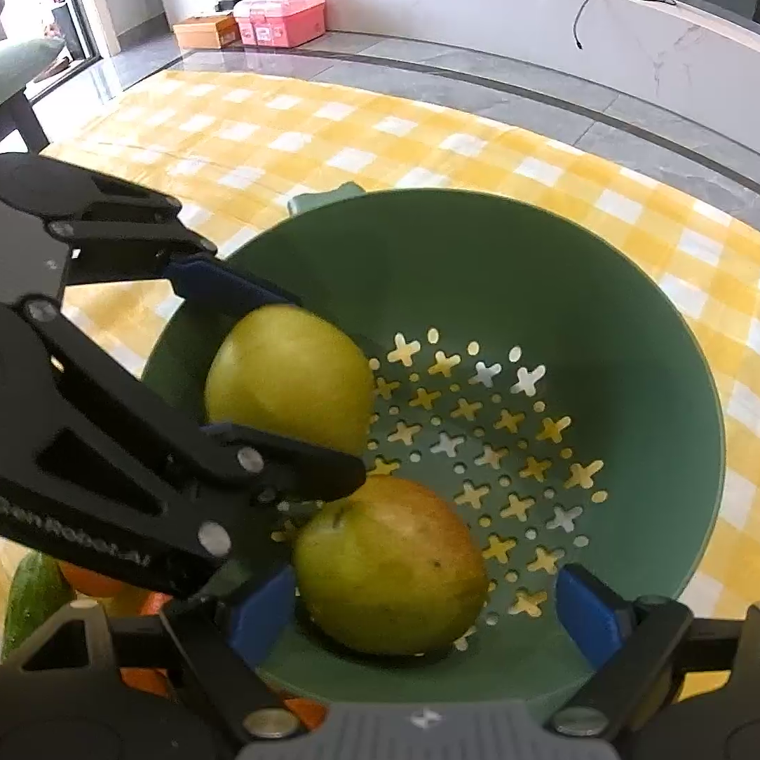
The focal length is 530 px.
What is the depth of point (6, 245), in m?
0.10
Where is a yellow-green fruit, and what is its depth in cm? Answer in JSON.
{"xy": [288, 375], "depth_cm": 15.9}
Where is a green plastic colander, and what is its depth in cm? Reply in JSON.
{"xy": [545, 390], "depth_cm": 24.3}
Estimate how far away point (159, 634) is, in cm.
8.6
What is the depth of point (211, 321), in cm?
18.7
